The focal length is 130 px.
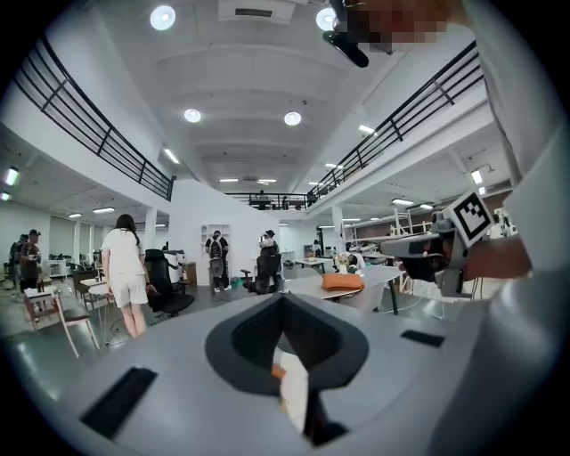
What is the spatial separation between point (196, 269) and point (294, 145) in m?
6.931

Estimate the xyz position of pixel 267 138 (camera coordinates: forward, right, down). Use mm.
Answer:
(5736, -733, -4281)

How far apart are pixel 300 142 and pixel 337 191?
3.819 metres

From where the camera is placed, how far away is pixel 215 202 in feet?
14.178

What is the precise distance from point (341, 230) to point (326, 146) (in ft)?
11.472

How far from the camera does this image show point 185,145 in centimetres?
468.8

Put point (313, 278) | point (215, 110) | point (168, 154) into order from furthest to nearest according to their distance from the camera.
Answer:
point (168, 154) → point (215, 110) → point (313, 278)

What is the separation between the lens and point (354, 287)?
1.016 metres

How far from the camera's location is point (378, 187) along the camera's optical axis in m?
2.939

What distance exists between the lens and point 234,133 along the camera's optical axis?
5213mm

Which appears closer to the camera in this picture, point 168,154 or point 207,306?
point 207,306

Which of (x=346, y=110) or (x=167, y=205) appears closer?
(x=346, y=110)

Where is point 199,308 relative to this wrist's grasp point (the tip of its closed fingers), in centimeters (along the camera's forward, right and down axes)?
(199.0, -158.3, 148.2)

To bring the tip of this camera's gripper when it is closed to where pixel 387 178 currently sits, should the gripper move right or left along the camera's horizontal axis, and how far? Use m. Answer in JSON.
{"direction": "right", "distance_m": 2.273}

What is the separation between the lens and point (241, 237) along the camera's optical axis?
14.331 ft

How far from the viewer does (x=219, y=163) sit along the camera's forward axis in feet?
23.358

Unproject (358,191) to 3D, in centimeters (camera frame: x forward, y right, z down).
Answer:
(327.3, 201.9, -99.0)

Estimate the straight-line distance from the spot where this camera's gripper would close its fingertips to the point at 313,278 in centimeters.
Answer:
159.5

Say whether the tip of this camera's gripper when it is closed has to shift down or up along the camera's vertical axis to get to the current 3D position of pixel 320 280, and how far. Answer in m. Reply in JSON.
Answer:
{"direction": "down", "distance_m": 0.538}

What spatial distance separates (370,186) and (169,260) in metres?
5.388

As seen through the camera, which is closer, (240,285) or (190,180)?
(240,285)

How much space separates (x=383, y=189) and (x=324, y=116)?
11.921 feet

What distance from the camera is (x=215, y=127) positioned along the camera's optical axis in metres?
4.704

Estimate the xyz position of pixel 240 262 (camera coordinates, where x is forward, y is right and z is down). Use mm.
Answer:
(4226, -1404, 1126)

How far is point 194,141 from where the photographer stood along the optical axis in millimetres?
5141

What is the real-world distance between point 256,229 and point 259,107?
463.2cm

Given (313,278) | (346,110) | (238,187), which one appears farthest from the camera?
(238,187)
